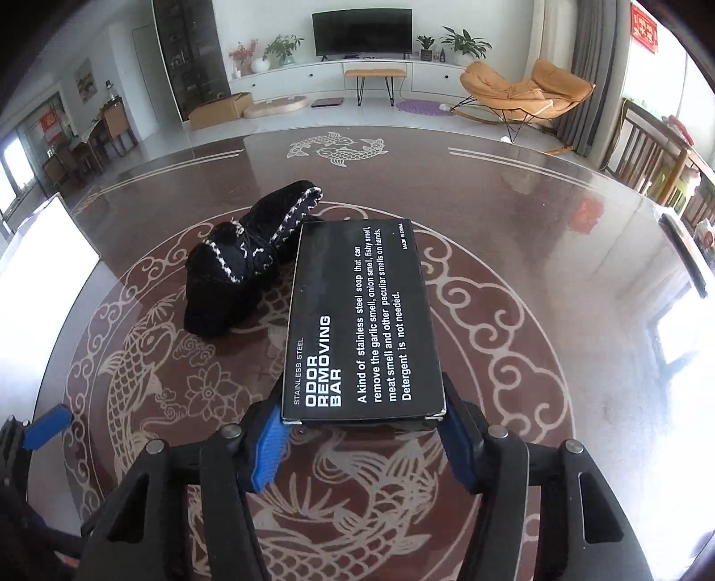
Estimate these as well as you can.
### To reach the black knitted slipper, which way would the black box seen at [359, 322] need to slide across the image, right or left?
left

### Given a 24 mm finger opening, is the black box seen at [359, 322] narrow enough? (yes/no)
no

